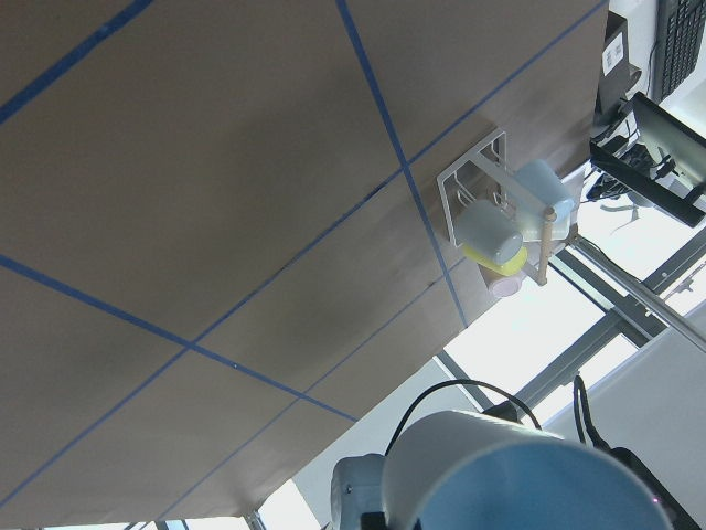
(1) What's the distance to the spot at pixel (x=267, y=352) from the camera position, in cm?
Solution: About 85.3 cm from the camera.
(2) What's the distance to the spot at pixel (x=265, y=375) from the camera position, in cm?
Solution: About 90.8 cm from the camera.
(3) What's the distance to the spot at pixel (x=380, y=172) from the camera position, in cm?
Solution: About 70.6 cm from the camera.
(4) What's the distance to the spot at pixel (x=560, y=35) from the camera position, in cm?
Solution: About 74.6 cm from the camera.
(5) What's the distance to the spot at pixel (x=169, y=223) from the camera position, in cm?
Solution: About 54.7 cm from the camera.
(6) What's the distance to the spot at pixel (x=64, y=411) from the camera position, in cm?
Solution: About 64.8 cm from the camera.
